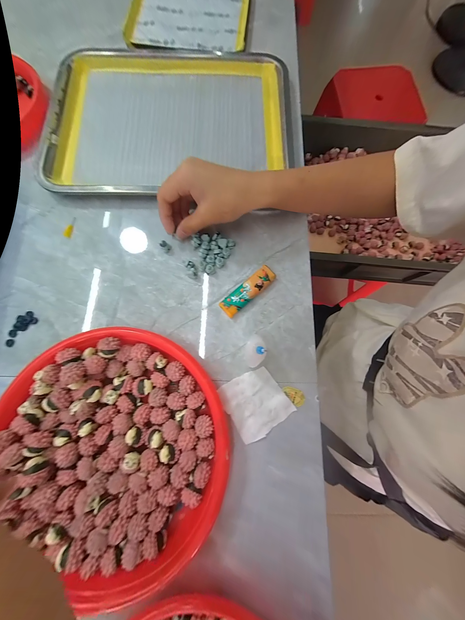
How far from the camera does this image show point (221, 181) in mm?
203

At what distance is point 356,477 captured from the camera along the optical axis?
0.330 meters

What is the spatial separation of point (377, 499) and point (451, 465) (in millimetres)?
272

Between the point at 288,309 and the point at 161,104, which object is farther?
the point at 161,104

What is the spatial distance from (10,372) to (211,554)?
0.966 ft

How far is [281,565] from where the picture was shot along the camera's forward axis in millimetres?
199

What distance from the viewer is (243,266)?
0.866 feet

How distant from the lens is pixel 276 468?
215 mm

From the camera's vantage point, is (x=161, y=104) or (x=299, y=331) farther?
(x=161, y=104)

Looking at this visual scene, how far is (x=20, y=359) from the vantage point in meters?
0.236

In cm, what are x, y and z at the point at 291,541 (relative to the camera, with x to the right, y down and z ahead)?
(6.0, 23.7, 20.5)

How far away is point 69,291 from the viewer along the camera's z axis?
25.4cm

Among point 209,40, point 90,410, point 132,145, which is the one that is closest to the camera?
point 90,410

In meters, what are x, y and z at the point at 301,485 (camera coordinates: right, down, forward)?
(0.073, 0.185, 0.211)

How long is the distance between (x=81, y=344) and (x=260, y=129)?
38.2 cm

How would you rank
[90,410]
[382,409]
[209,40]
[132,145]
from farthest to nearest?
[209,40], [132,145], [382,409], [90,410]

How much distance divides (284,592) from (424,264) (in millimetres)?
601

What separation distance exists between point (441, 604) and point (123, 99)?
681 mm

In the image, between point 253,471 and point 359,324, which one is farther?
point 359,324

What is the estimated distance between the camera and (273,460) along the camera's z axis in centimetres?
21.7

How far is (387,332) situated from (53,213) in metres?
0.534

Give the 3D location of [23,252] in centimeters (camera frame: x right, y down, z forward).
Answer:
(-27.7, -7.6, 26.5)

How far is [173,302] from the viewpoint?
0.251m
